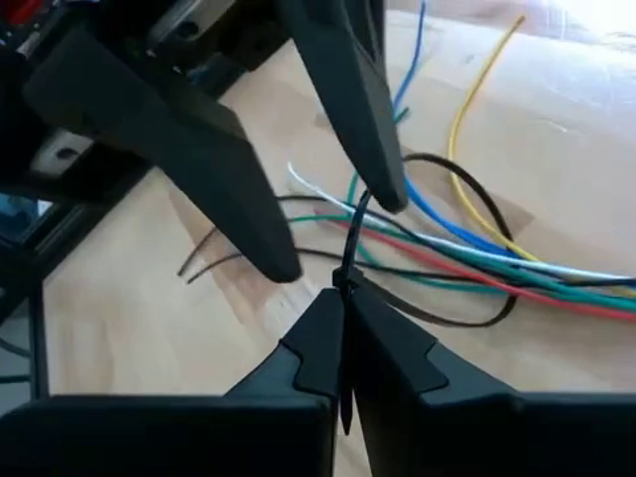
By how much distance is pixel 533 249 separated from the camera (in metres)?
0.179

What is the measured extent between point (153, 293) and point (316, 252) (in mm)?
135

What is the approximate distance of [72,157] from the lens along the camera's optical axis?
135mm

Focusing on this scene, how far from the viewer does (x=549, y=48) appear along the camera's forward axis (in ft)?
0.755

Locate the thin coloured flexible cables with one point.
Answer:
(528, 270)

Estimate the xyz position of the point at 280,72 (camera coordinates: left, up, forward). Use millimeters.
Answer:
(33, 144, 371)

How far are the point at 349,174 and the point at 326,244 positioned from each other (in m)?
0.049

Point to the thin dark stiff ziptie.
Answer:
(353,245)

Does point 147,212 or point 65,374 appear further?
point 147,212

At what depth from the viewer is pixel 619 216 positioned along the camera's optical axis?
16.8 cm

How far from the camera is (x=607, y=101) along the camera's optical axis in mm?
197

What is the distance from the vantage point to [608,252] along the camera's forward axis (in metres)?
0.164

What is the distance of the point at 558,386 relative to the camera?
0.150m

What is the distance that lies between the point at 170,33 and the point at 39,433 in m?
0.111

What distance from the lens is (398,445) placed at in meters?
0.066

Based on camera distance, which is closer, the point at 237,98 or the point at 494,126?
the point at 494,126

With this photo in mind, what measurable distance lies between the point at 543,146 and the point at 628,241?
0.061 metres

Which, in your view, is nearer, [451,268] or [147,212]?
[451,268]

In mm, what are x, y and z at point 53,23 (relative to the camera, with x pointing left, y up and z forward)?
(66, 54, 106)
